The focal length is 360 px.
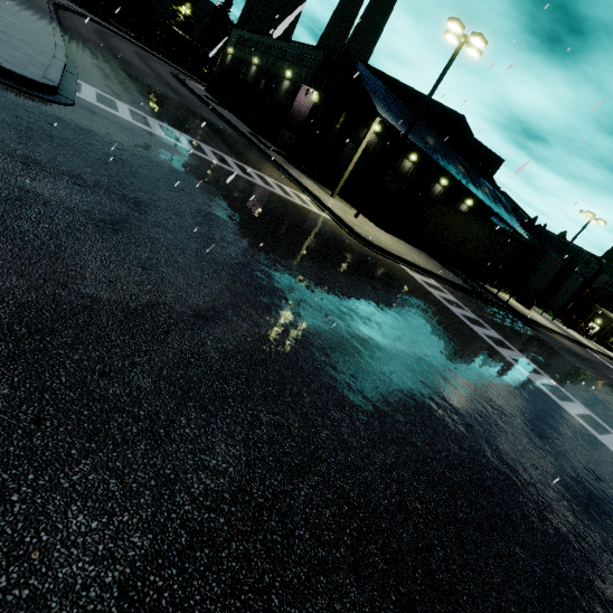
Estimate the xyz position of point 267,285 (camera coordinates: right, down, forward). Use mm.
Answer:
(-713, -378, 6882)

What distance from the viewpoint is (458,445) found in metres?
5.46

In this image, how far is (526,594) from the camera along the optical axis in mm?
3550

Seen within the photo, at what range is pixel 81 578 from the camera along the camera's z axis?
2.03 meters

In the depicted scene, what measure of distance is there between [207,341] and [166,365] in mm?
752

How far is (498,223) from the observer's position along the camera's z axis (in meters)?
42.6

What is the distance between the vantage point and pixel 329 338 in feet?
20.8

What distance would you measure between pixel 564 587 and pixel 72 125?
12.3m

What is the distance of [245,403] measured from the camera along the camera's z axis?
3.89 m

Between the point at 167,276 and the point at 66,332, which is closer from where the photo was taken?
the point at 66,332

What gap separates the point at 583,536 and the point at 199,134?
19.5 meters

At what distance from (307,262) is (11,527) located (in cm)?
800

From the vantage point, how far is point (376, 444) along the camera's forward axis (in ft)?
14.5

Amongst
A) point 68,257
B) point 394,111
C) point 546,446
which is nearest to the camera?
point 68,257

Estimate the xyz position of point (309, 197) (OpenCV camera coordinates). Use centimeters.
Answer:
(21, -586, 1970)

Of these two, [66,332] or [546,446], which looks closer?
[66,332]

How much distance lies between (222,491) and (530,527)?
4.40 m

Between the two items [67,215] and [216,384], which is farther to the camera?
[67,215]

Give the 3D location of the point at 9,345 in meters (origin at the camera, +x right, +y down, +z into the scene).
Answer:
(-2.45, 0.33, 3.09)

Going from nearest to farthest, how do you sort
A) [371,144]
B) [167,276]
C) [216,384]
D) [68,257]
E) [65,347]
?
[65,347], [216,384], [68,257], [167,276], [371,144]

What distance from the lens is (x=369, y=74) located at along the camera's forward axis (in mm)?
25170

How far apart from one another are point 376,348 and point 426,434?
7.06 feet

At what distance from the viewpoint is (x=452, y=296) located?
17740 millimetres
